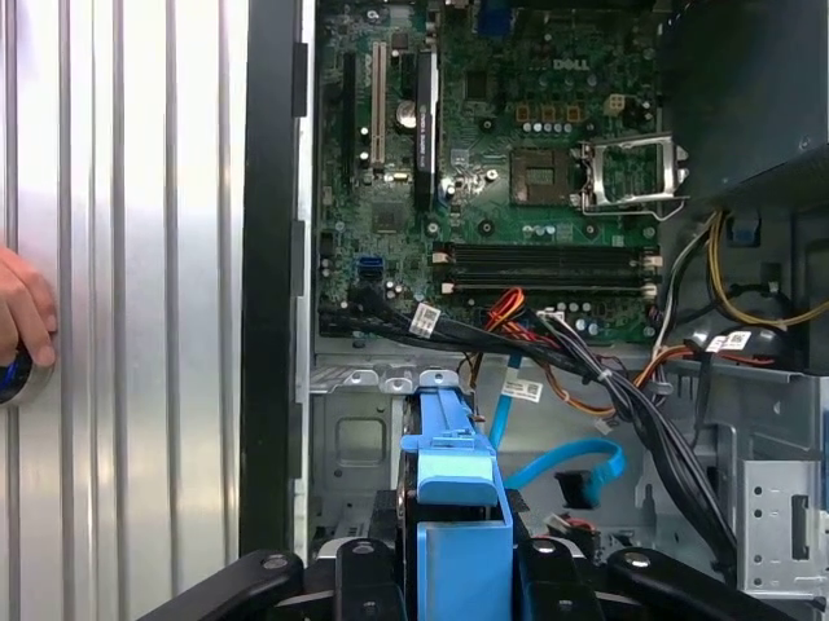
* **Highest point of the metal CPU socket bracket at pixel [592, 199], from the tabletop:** 3.8 cm
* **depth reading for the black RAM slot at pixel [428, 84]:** 30.0 cm
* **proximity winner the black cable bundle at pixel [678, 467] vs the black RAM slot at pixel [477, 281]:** The black cable bundle
